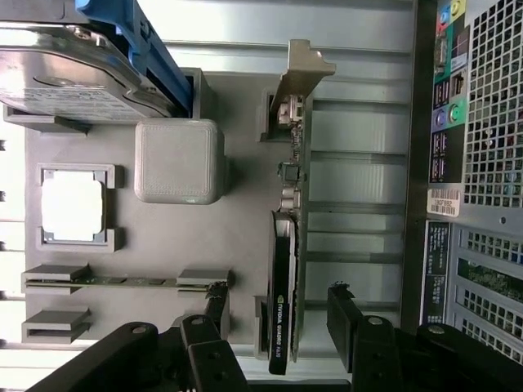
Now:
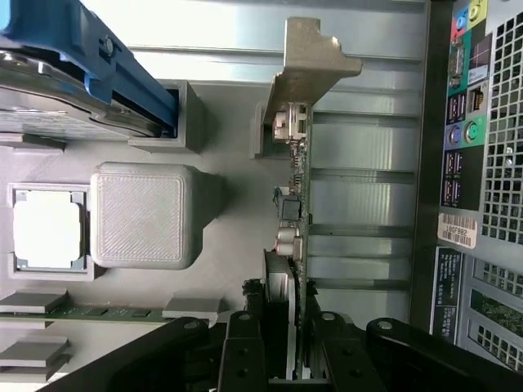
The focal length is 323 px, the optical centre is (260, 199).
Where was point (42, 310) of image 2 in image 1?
[68, 278]
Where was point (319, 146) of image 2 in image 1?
[319, 131]
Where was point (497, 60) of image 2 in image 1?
[474, 48]
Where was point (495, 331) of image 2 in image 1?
[478, 292]
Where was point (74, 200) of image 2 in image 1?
[97, 178]
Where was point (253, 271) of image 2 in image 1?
[259, 245]
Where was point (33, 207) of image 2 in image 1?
[60, 184]
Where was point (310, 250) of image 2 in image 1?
[312, 226]
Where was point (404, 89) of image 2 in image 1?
[395, 78]
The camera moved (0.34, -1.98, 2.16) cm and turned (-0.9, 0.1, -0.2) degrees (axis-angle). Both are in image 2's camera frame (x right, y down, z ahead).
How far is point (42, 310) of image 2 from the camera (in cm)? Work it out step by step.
Match in image 1: (68, 278)
Lens distortion: small
Without the rotation = (68, 278) rotated by (0.9, -0.1, 0.2) degrees = (68, 272)
Parallax in y = 272 - 310 = -38 px
Pixels from centre = 272 - 199 = 73 px
Depth = (focal length · move down - pixels from centre · move ahead) / parallax = (323 · (-1.98) - 73 · 2.16) / (-38) = (-639.54 - 157.68) / (-38) = -797.22 / (-38) = 21.0 cm
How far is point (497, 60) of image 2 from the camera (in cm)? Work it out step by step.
Match in image 1: (474, 48)
Lens distortion: small
Without the rotation = (474, 48) rotated by (0.9, -0.1, 0.2) degrees = (475, 43)
Parallax in x = 475 - 497 = -22 px
Pixels from centre = 475 - 260 = 215 px
Depth = (focal length · move right - pixels from centre · move ahead) / parallax = (323 · 0.34 - 215 · 2.16) / (-22) = (109.82 - 464.4) / (-22) = -354.58 / (-22) = 16.1 cm
